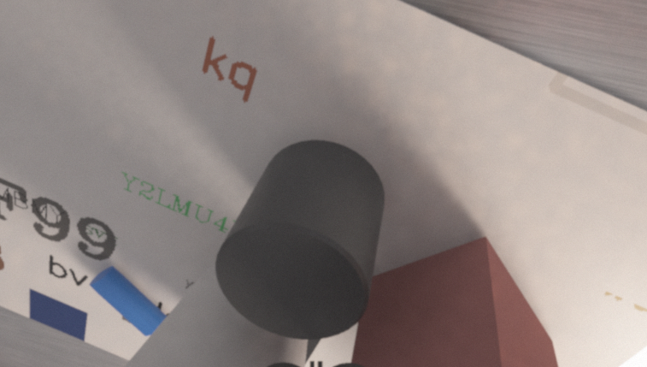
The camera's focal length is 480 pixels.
Prompt: If I'm looking through this camera, how far away is the cup located at [208, 344]? A rough figure will do.
Response: ~167 mm

Prompt: Please tell me the depth of the spot at [235, 253] as seen from the camera. A rough figure will do.
Response: ~140 mm

Prompt: Tell me the distance from the camera to the plug located at [127, 300]. A rough figure will do.
Response: ~231 mm

Prompt: From the camera's point of view, is the spot at [449, 3] or the spot at [188, 281] farther away?
Response: the spot at [188, 281]

Prompt: Now determine: the cylinder located at [305, 242] or the spot at [448, 257], which is farther from the camera?
Response: the spot at [448, 257]

Prompt: So how far away from us is the spot at [625, 11] in this picture? A rough figure will do.
Response: ~133 mm

Prompt: depth of the spot at [406, 328]
A rough figure will do.
Response: ~166 mm

